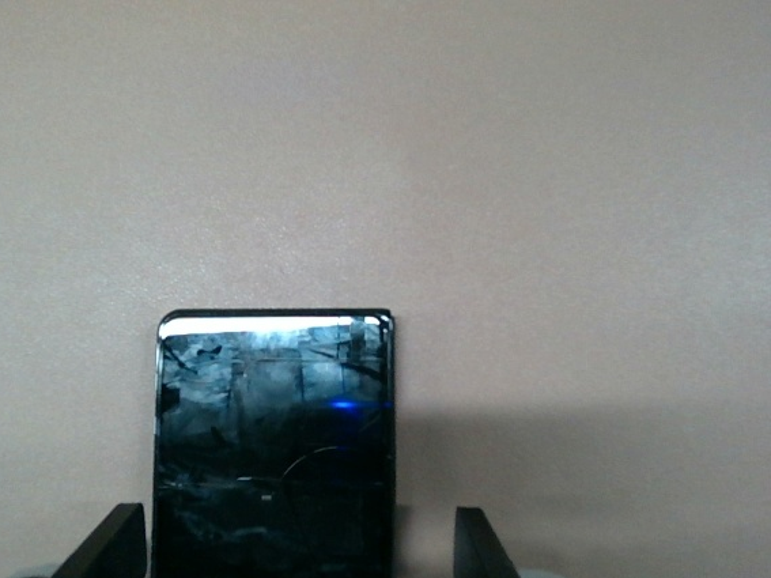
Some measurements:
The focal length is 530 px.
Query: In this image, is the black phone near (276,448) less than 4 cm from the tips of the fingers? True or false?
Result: true
